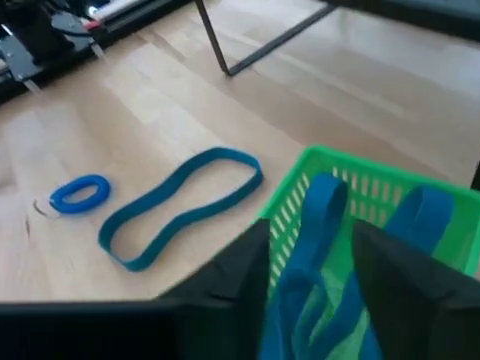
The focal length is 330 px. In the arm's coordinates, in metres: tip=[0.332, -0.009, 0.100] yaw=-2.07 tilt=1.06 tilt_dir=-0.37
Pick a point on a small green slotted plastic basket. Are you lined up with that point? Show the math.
Small green slotted plastic basket: at (380, 183)
Where the gripper would land if lowered vertically: (344, 324)
Offset right in the image ≈ 0.033 m
Offset up in the image ≈ 0.071 m
Image right, in the arm's axes = (cos(yaw), sin(yaw)) = (cos(-2.07), sin(-2.07)) = (-0.479, -0.878)
Image up, in the arm's axes = (-sin(yaw), cos(yaw)) = (0.878, -0.479)
Move = offset right × image right + offset up × image up = 0.033 × (-0.479, -0.878) + 0.071 × (0.878, -0.479) = (0.047, -0.063) m
Target = tip + move = (0.332, -0.009) + (0.047, -0.063) = (0.379, -0.072) m
Distance to move = √(0.047² + (-0.063)²) = 0.079 m
Lined up (within 0.02 m)? 0.079 ≥ 0.02, so no
